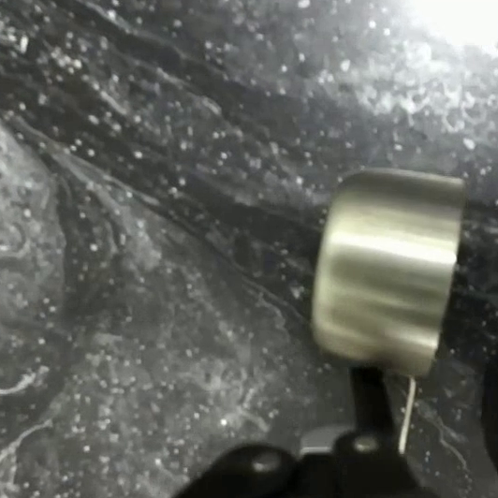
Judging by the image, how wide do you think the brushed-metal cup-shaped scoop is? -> 0.026 m
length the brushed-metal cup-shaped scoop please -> 0.040 m
